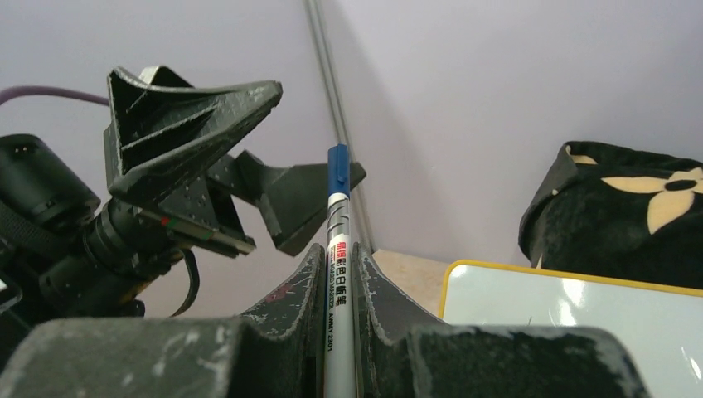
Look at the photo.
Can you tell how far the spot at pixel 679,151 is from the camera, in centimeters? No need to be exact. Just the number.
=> 56
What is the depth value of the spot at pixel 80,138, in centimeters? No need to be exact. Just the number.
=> 60
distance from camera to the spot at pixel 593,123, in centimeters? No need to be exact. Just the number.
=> 62
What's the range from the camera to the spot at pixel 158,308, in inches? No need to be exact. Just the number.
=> 28
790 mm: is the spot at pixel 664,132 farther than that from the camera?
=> No.
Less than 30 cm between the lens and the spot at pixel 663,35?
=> No.
